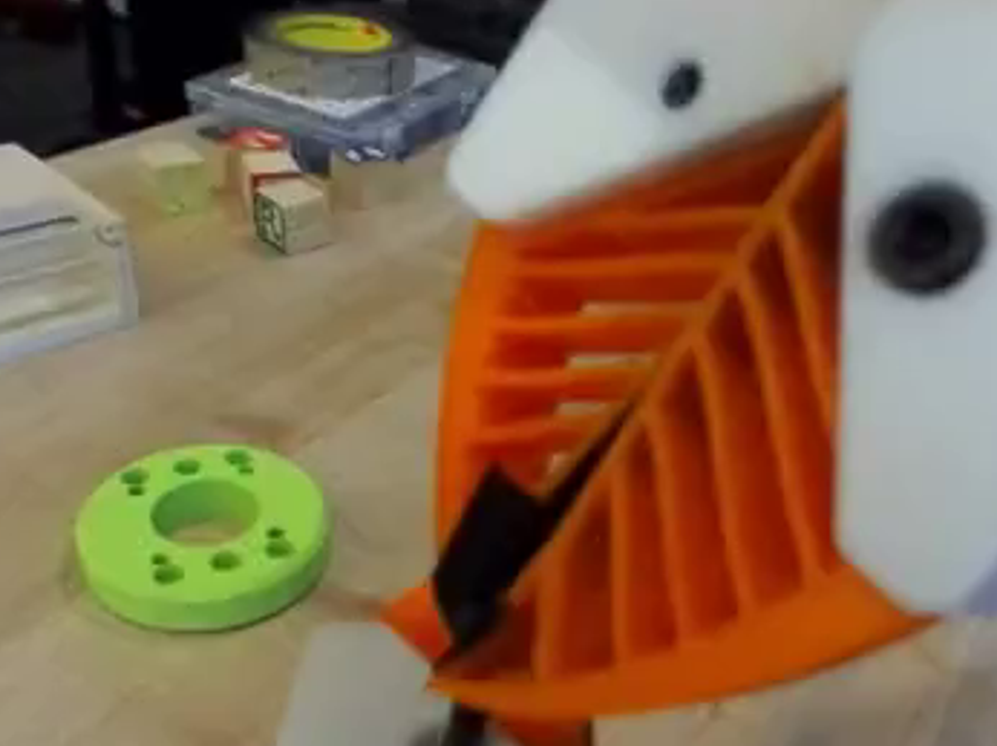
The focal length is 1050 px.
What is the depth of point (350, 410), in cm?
48.2
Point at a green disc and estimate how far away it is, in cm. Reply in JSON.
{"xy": [206, 522], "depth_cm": 40.5}
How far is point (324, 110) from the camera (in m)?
0.672
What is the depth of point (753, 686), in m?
0.125
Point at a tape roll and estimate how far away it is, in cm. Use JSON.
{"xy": [327, 53], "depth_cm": 67.9}
